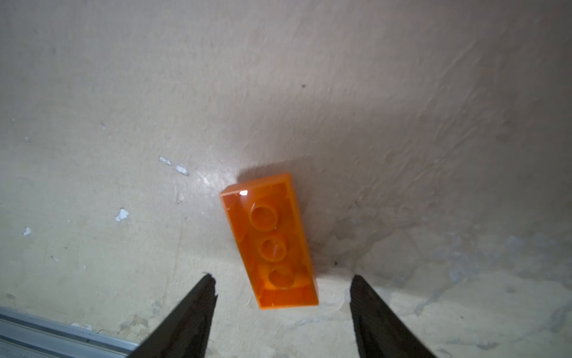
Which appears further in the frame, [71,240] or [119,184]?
[71,240]

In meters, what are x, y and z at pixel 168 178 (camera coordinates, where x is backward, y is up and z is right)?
(-0.106, -0.001, -0.060)

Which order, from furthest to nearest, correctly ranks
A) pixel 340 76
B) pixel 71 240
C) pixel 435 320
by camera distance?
pixel 71 240
pixel 435 320
pixel 340 76

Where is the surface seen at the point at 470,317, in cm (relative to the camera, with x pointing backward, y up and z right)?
(-10.6, -7.0, 10.0)

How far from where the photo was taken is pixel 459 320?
108 millimetres

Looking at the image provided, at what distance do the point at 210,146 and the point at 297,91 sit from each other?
1.86 inches

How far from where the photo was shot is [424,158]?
86 millimetres

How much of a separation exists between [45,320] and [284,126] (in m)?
0.249

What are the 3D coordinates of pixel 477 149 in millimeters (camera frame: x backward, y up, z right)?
(-82, 10, 79)

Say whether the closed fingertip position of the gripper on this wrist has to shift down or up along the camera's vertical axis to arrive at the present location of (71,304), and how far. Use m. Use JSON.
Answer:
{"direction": "down", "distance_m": 0.041}

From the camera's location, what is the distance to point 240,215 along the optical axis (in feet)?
0.308

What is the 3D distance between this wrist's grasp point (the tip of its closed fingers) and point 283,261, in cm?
1.2

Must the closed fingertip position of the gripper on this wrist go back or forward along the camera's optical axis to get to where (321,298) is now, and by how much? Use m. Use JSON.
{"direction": "forward", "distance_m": 0.022}

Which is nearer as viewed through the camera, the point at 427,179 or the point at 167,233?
the point at 427,179

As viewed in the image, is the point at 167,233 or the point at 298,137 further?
the point at 167,233

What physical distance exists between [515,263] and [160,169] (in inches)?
6.99

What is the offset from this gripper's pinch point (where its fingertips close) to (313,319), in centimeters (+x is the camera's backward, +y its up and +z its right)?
(-2.8, -3.1, 2.0)

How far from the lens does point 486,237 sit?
0.092 m

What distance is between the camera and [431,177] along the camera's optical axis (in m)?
0.088

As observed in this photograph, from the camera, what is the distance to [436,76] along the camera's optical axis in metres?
0.076

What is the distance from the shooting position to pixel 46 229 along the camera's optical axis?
132 millimetres

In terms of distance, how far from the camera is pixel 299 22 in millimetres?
77

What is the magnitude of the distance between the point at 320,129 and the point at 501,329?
138 mm

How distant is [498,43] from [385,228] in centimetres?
7.7

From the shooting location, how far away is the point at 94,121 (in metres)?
0.102

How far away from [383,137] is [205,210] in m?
0.093

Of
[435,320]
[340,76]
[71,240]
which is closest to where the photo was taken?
[340,76]
